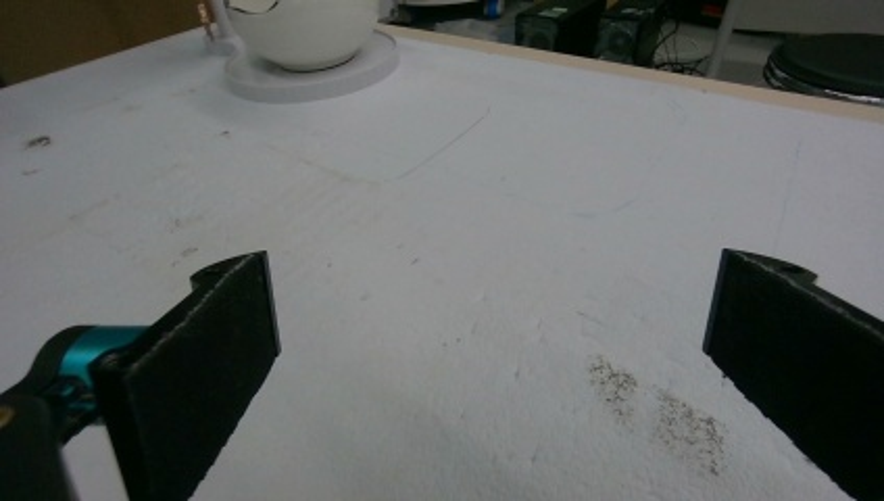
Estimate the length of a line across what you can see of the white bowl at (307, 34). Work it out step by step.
True size: about 11.1 cm
Opposite edges: (238, 35), (370, 35)
Apparent size = 370 - 238 = 132 px
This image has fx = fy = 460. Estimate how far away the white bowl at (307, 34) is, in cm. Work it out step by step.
Depth = focal length * true size / apparent size = 460 * 11.1 / 132 = 38.7 cm
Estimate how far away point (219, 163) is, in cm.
32.0
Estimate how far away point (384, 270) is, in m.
0.228
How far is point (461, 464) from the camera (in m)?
0.155
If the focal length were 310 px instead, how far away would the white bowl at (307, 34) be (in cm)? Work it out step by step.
Depth = focal length * true size / apparent size = 310 * 11.1 / 132 = 26.1 cm
